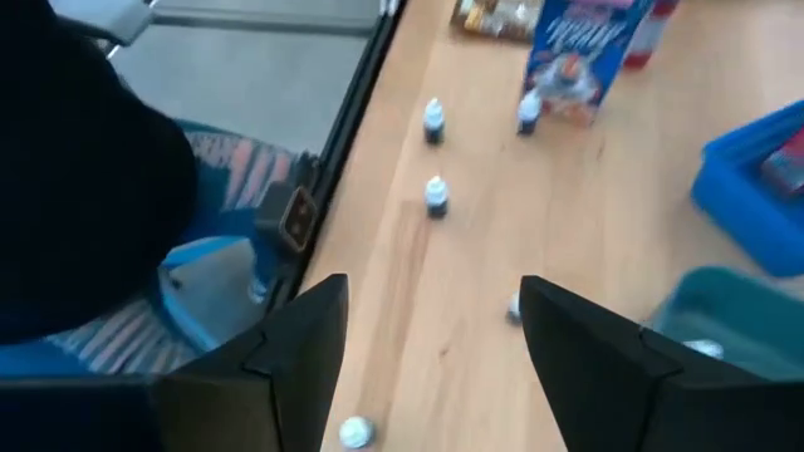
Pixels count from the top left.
How far should the end effector advance along its axis to be level with the small bottle at [434, 112]? A rough figure will do. Answer: 29 cm
In the camera's picture, would you move the gripper up or down to point at the small bottle at [434, 112]? Answer: up
